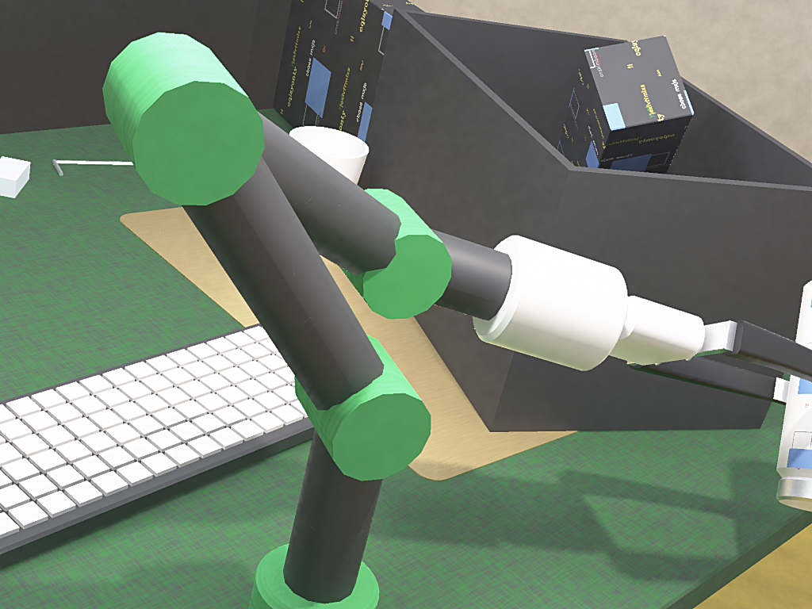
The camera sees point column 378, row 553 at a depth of 0.76 meters.
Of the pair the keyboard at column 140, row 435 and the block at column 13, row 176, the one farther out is the block.
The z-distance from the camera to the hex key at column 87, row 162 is 1.19 meters.
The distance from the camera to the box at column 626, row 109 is 0.92 meters.
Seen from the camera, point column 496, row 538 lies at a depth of 0.80 meters.
